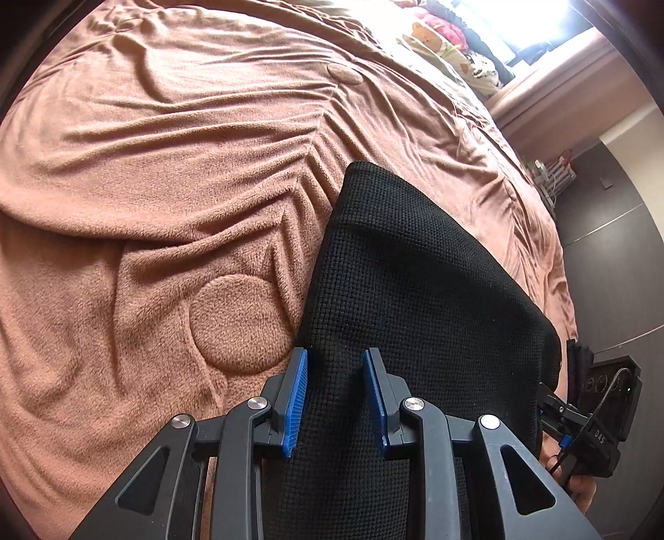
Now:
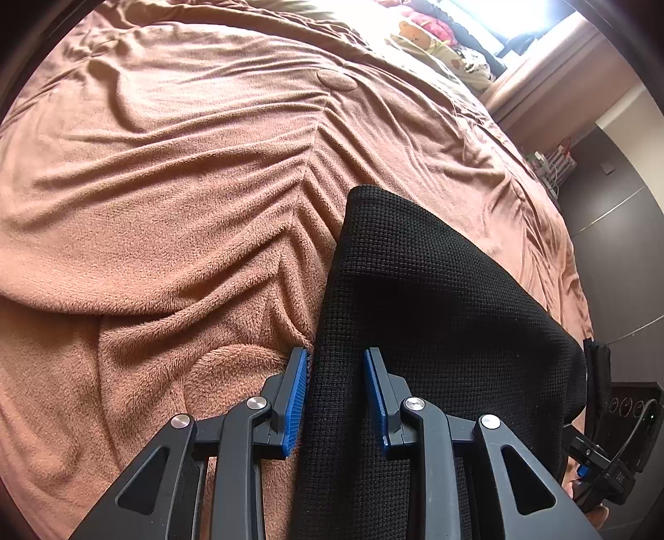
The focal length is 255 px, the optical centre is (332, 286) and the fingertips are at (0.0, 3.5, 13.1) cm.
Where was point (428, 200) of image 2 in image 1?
[417, 185]
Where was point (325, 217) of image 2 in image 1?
[324, 185]
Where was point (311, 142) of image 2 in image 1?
[316, 125]
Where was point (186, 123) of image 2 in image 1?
[209, 99]
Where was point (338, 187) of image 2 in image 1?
[337, 164]
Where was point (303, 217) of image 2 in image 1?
[305, 183]
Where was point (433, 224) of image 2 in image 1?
[415, 197]
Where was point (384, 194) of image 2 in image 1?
[379, 169]
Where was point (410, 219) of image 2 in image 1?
[395, 190]
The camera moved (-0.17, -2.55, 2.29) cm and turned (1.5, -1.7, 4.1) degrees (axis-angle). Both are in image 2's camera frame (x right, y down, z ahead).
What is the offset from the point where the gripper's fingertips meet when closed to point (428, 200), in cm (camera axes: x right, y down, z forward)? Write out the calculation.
Match in image 1: (417, 185)
Lens distortion: too large to triangulate
Estimated depth ≈ 22.6 cm
Right of the camera ≈ 9.3 cm
Down from the camera ≈ -8.4 cm
From the fingertips = (right, down, depth) - fingertips = (9.3, -8.4, 22.6) - (0.0, 3.5, 13.1) = (9.3, -11.9, 9.5) cm
If I closed now, would that point be between the fingertips? no
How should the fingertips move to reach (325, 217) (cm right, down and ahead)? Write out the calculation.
Match in image 1: (324, 185)
Lens distortion: too large to triangulate
Estimated depth ≈ 15.4 cm
Right of the camera = (x - centre x) * depth / focal length = (325 - 332) * 15.4 / 255 = -0.4 cm
Down from the camera = (y - centre y) * depth / focal length = (217 - 286) * 15.4 / 255 = -4.2 cm
From the fingertips = (right, down, depth) - fingertips = (-0.4, -4.2, 15.4) - (0.0, 3.5, 13.1) = (-0.4, -7.7, 2.3) cm
If I closed now, would that point be between the fingertips? no
